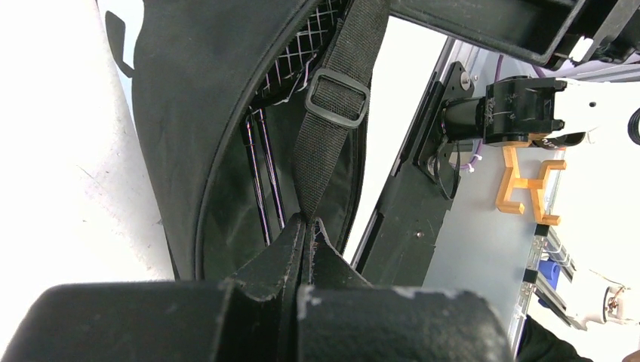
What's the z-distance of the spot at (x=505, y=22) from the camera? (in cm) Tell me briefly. The spot at (x=505, y=22) sits 14.9 cm from the camera.
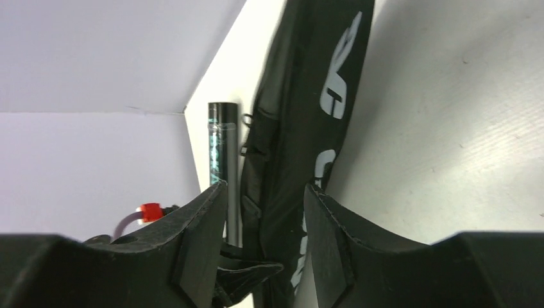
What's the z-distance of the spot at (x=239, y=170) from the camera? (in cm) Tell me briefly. The spot at (x=239, y=170) sits 66.5 cm from the camera.
